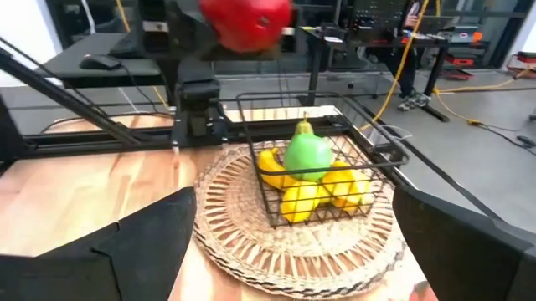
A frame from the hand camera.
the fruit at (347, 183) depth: 0.43 metres
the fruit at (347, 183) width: 0.06 metres
